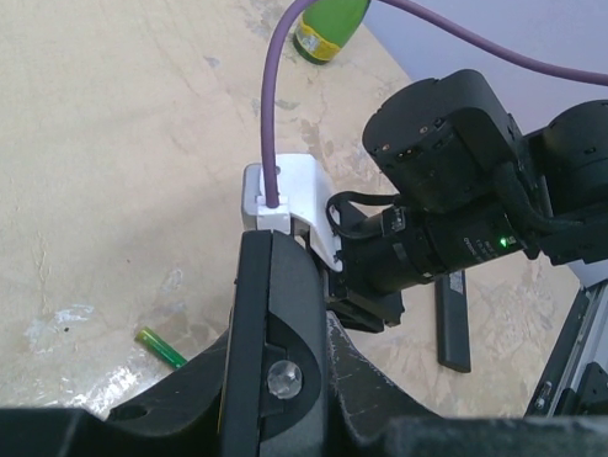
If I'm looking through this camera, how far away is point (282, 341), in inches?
2.5
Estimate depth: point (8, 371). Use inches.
11.8
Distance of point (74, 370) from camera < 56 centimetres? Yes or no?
Yes.
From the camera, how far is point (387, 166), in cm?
25.5
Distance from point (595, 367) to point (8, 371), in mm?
637
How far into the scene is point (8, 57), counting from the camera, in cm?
41.4
